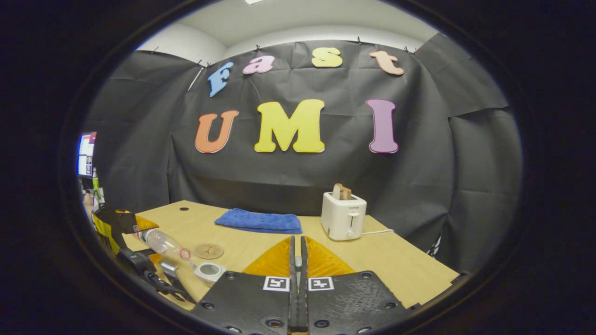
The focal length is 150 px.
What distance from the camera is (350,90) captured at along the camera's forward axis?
66.8 cm

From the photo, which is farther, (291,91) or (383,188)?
(291,91)

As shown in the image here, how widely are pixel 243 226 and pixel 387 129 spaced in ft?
2.553

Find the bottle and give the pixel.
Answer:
[163, 244]

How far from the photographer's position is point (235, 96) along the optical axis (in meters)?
0.835

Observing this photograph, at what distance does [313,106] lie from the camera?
70.2 centimetres

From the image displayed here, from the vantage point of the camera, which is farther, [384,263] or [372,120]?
[372,120]

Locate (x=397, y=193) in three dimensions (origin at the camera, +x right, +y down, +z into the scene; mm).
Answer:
(450, 116, 576)

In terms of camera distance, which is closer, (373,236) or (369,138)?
(373,236)

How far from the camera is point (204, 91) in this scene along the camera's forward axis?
90.3 cm

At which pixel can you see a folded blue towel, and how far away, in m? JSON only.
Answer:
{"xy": [258, 221], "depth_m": 0.588}

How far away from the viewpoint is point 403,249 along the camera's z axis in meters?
0.322

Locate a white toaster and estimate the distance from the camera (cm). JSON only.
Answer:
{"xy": [343, 216], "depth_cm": 43.6}

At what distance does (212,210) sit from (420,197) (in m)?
1.074

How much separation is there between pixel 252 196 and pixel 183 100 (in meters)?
1.204

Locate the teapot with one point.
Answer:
(209,271)

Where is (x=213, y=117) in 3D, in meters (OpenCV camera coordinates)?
(-0.588, -0.413, 0.843)

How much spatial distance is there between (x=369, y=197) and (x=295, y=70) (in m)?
0.959

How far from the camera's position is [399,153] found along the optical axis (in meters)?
0.563

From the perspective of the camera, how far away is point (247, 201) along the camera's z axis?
74.7 centimetres

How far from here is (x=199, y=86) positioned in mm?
922

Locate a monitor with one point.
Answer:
[86,153]

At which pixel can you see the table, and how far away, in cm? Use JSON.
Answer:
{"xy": [400, 260], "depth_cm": 26.7}
